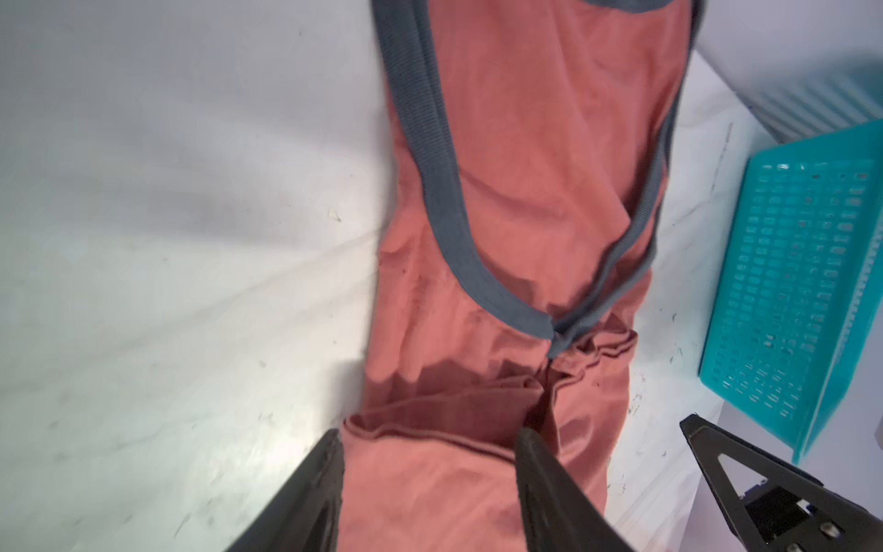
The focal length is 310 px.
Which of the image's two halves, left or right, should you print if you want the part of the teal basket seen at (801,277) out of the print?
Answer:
Left.
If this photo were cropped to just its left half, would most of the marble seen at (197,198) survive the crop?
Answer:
Yes.
